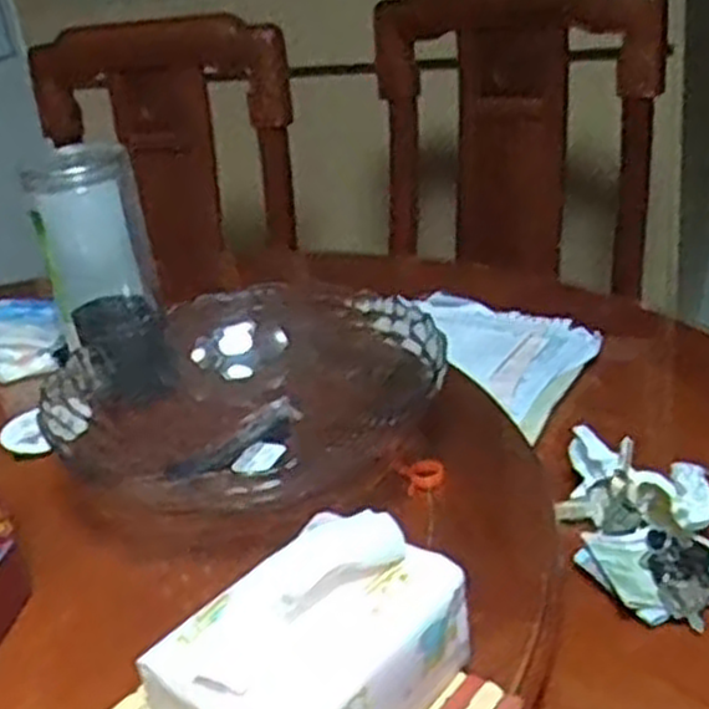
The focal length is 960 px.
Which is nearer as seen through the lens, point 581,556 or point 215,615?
point 215,615

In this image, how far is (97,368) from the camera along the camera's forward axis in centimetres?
76.7

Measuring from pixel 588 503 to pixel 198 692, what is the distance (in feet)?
1.102

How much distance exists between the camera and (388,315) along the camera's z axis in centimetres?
75.0

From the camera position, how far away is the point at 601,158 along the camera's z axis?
1.419 m

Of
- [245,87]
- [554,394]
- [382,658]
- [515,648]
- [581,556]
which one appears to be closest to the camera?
[382,658]

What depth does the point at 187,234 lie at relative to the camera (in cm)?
161.7

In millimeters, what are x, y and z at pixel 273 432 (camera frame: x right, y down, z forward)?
(-61, 59, 721)

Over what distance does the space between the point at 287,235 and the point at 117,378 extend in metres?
0.786

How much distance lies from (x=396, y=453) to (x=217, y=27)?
3.397 ft

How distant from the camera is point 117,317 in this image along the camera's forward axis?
2.559 ft

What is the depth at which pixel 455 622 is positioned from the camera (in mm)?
462

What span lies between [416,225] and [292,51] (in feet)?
3.474

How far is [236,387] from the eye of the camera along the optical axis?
2.630 feet

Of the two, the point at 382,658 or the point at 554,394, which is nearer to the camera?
the point at 382,658

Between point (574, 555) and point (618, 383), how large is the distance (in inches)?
9.91

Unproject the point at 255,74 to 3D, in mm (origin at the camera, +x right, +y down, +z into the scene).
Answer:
(-152, -430, 1486)

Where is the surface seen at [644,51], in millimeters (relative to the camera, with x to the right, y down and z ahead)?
(396, -412, 1321)

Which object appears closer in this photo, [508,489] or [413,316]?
[508,489]

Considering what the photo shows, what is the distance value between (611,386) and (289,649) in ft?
1.649

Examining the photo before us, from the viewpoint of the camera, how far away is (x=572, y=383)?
830 mm

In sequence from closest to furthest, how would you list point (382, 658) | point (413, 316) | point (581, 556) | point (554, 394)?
point (382, 658), point (581, 556), point (413, 316), point (554, 394)

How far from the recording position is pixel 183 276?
5.346 ft
